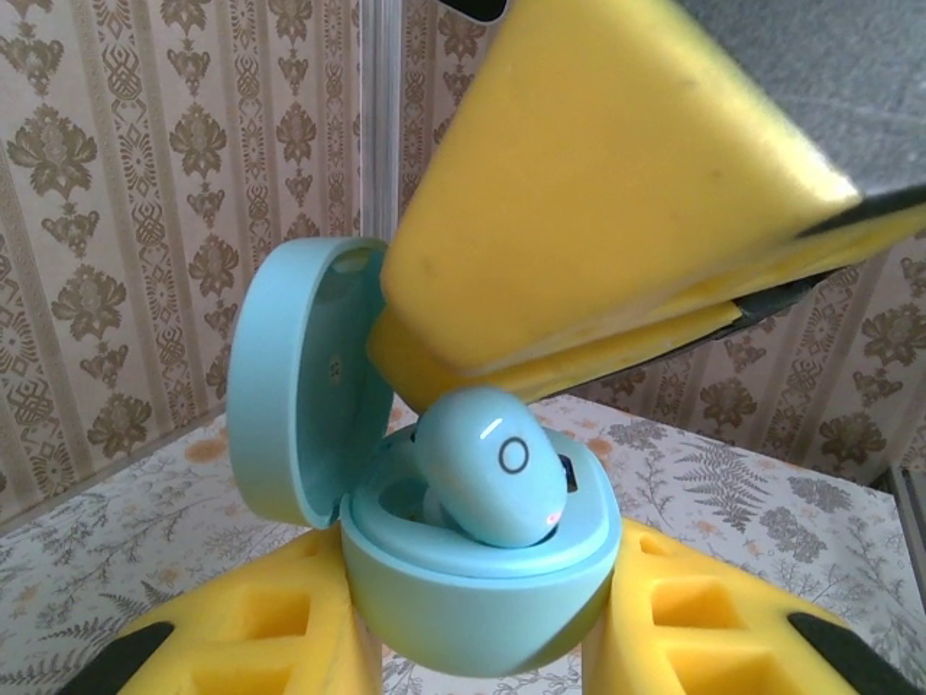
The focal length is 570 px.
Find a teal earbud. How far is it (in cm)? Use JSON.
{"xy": [492, 465], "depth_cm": 6.1}
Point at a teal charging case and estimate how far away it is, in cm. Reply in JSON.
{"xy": [479, 594], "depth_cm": 6.2}
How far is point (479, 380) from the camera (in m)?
0.075
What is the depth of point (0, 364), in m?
0.473
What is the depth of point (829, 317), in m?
0.629
